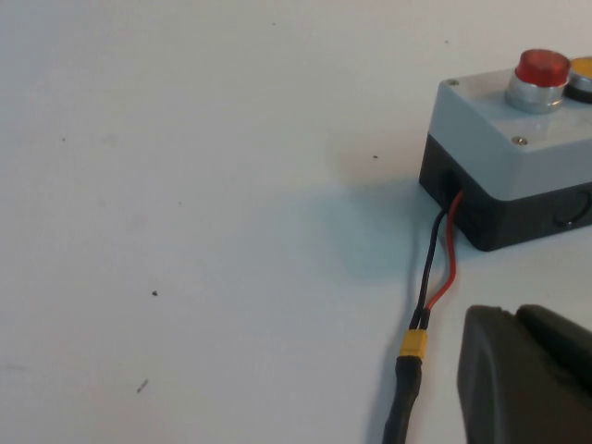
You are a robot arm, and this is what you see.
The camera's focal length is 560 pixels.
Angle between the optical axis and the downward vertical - 48°
